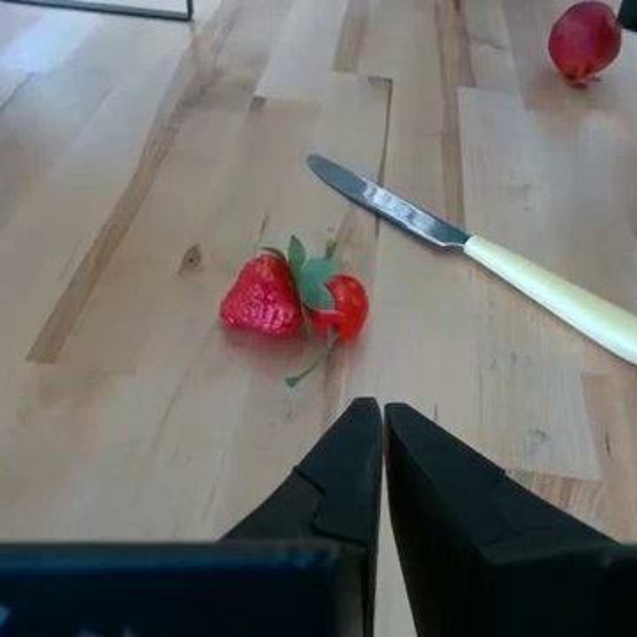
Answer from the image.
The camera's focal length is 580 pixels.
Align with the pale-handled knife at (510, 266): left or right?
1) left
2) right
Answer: 2
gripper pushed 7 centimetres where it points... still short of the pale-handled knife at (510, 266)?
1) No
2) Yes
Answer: 2
